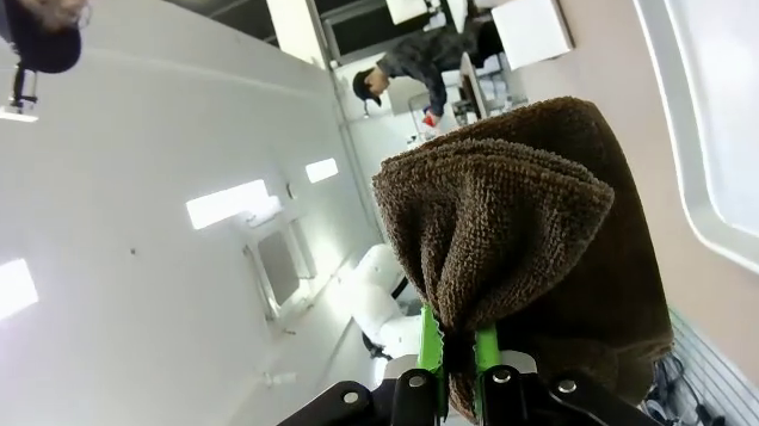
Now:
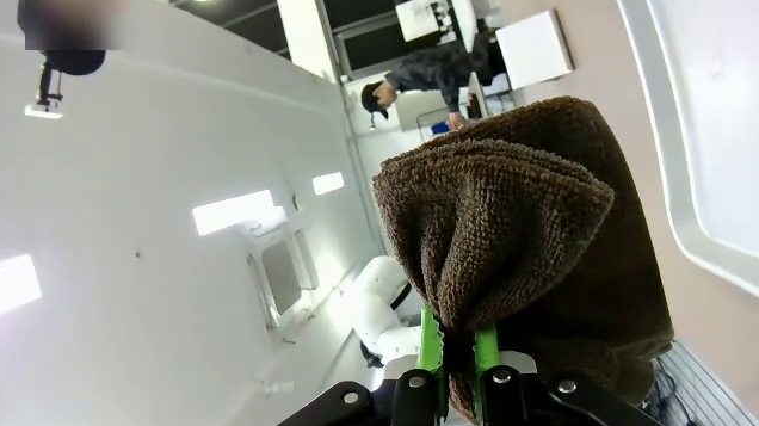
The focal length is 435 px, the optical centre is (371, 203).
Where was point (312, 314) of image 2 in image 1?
[311, 303]
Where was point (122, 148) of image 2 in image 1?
[112, 145]
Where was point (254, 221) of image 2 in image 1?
[249, 212]
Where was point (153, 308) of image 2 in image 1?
[150, 305]
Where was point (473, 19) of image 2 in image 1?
[463, 0]
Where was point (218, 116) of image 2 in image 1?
[208, 107]
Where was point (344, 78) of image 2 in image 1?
[333, 63]
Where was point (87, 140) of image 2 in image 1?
[76, 138]
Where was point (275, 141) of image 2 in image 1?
[266, 130]
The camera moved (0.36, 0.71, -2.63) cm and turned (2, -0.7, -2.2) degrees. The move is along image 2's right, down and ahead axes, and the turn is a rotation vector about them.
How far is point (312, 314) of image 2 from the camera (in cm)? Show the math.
Same point in image 1: (311, 303)
Lens distortion: small
Without the rotation = (311, 303) rotated by (-2, 0.7, 2.2) degrees = (312, 317)
Parallax in y = 317 − 314 = 3 px, too small to triangulate
Estimated depth ≈ 340.8 cm
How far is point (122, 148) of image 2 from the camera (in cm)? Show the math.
Same point in image 1: (112, 145)
Lens distortion: too large to triangulate
Estimated depth ≈ 189.1 cm
